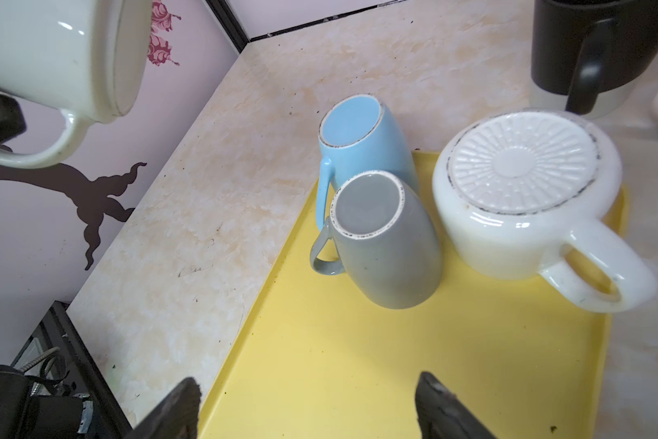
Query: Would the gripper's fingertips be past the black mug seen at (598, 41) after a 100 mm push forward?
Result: No.
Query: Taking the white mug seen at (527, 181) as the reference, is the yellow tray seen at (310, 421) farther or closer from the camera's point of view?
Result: Farther.
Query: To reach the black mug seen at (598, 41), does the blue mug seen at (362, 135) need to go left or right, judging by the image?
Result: Right.
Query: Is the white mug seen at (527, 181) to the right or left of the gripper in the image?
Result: Right.
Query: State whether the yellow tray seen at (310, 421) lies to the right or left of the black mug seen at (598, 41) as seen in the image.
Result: Left.
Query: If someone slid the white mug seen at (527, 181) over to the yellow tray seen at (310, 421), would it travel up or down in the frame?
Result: Down.
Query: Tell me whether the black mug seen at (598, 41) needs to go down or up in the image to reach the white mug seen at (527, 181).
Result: Down.
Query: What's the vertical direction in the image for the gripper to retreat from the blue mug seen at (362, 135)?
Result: Down.
